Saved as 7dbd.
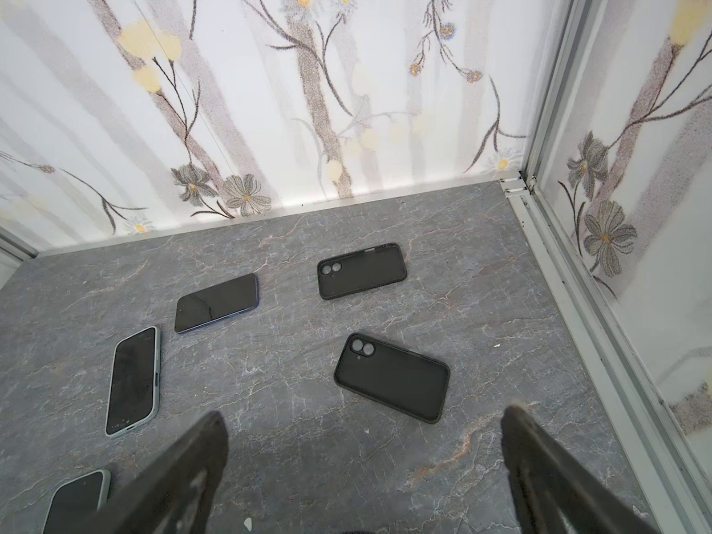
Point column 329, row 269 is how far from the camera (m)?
0.537 metres

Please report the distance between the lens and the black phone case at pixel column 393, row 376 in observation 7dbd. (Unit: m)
0.417 metres

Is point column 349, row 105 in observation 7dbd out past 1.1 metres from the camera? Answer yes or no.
No

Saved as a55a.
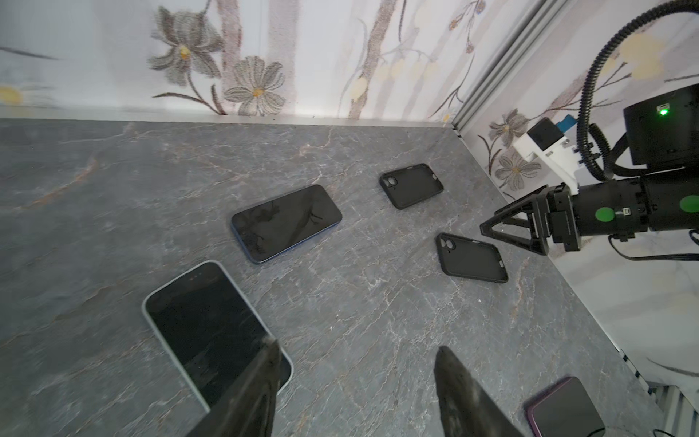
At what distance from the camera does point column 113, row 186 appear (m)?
0.282 metres

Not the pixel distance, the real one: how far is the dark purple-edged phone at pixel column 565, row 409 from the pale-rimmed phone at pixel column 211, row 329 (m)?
0.494 metres

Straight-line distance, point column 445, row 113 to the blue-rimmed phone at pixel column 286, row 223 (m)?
0.611 metres

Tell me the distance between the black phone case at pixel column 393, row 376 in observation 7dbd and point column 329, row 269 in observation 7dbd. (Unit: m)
0.205 metres

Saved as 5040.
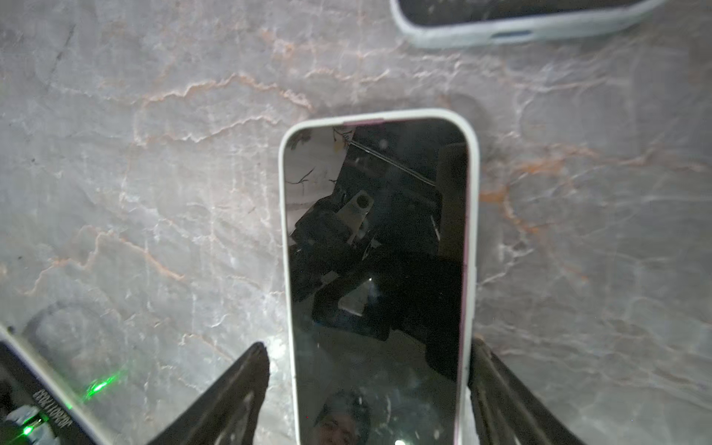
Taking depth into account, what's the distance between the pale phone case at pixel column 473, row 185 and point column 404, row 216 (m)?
0.024 metres

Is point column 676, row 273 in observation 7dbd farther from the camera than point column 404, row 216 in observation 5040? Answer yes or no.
Yes

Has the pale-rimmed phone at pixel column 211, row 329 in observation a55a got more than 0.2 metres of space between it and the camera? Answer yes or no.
Yes

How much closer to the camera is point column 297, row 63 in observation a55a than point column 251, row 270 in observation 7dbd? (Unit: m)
0.153 metres

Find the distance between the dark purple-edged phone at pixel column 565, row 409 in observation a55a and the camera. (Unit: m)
0.360 metres

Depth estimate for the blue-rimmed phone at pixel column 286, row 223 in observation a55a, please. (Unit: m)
0.335 metres

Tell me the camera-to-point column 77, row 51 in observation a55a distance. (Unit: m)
0.295 metres

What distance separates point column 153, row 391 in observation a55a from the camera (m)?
0.213 metres

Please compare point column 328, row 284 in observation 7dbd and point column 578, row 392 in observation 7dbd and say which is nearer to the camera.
Point column 578, row 392 in observation 7dbd

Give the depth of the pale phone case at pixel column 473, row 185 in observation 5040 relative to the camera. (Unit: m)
0.080 metres

